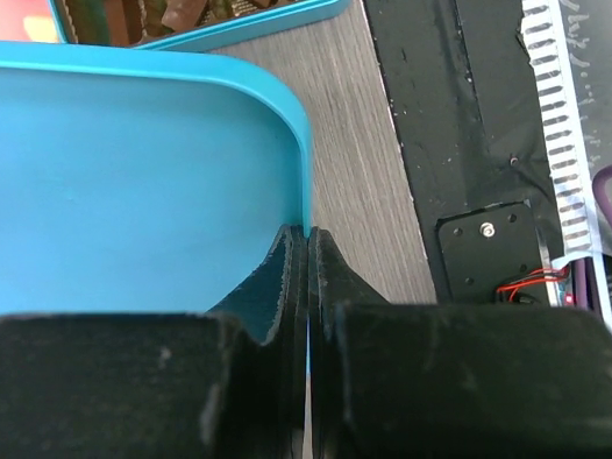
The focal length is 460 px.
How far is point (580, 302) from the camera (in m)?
0.352
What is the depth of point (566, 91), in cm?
31.8
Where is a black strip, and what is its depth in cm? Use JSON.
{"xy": [459, 77], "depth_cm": 32.0}
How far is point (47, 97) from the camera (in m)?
0.120
